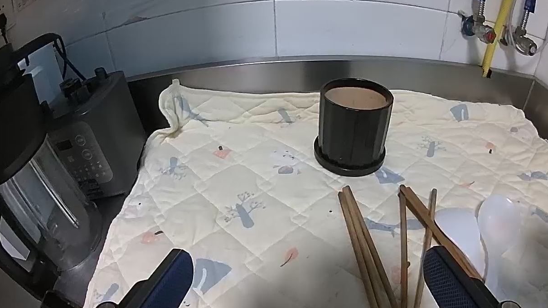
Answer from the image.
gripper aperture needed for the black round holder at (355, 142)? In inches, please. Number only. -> 3.7
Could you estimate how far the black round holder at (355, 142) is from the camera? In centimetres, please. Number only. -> 37.1
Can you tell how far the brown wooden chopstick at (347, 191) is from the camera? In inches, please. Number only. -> 14.9
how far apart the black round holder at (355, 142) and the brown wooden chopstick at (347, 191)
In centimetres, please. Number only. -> 6.8
